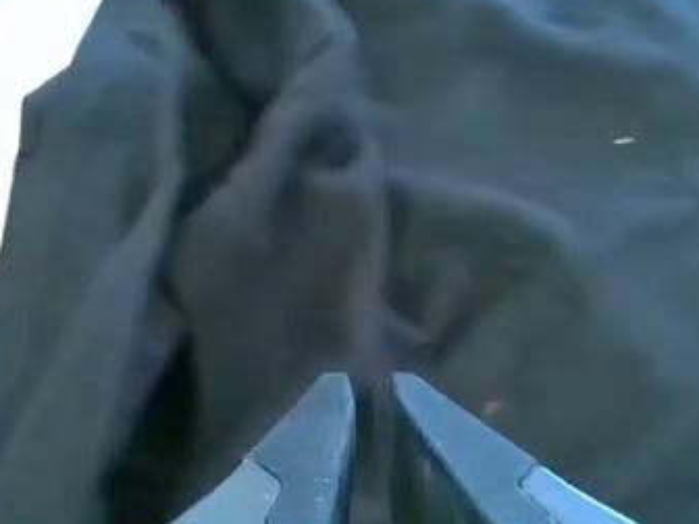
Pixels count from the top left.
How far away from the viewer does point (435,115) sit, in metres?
0.234m
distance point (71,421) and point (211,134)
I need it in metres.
0.104m
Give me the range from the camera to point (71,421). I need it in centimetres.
16.1cm
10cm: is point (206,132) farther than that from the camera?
yes
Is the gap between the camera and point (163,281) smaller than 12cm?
no
